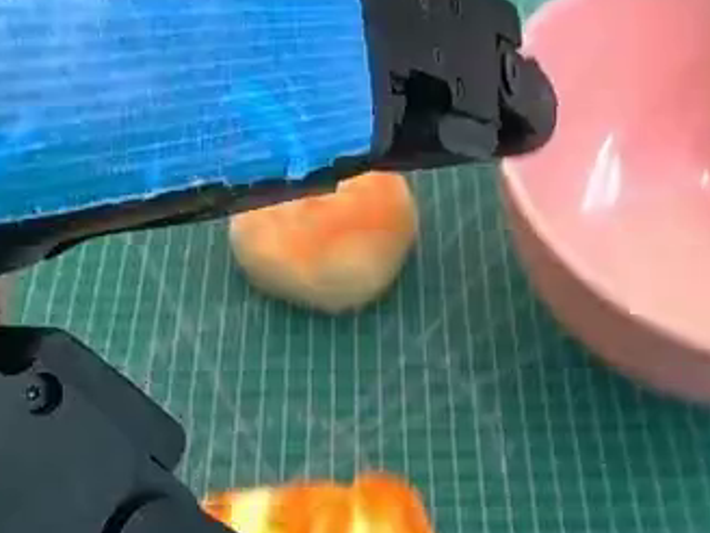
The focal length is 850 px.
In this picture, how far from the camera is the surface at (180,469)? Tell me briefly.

The surface at (180,469) sits 32.9 cm from the camera.

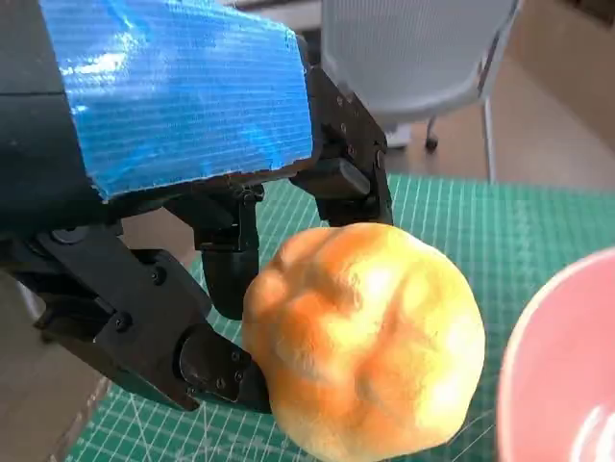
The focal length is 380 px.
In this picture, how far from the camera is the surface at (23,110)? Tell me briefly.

The surface at (23,110) sits 5.0 cm from the camera.

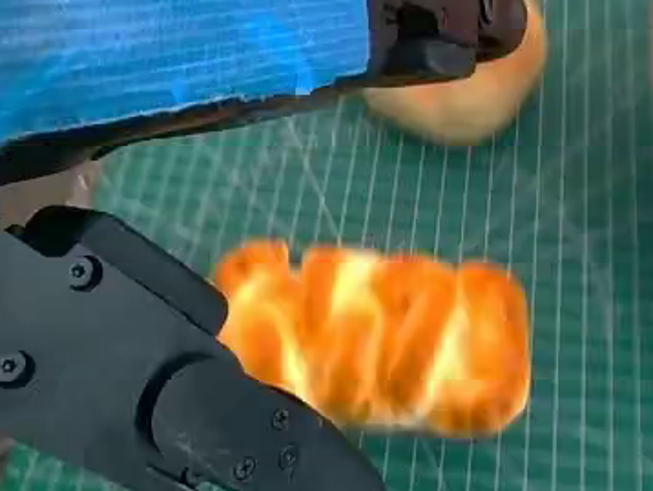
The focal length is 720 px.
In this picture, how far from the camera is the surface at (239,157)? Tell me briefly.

The surface at (239,157) sits 30.5 cm from the camera.

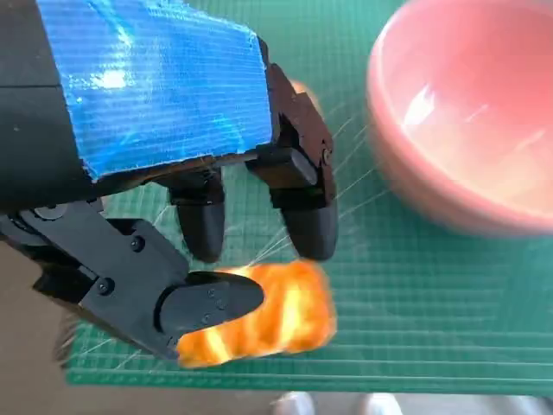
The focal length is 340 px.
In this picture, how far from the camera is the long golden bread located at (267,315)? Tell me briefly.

The long golden bread located at (267,315) sits 20.7 cm from the camera.

